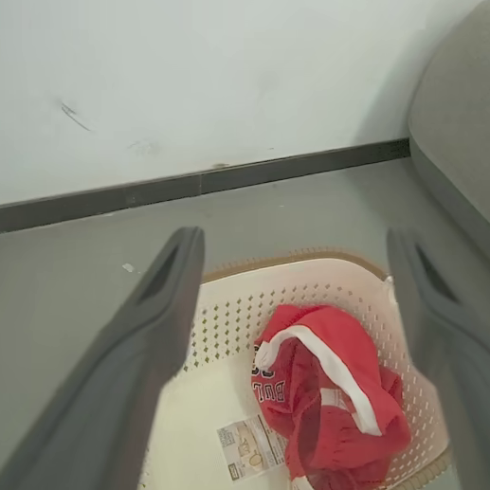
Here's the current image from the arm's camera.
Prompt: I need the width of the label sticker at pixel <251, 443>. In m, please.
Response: 0.060 meters

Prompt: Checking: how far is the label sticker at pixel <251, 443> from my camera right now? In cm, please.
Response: 47.4 centimeters

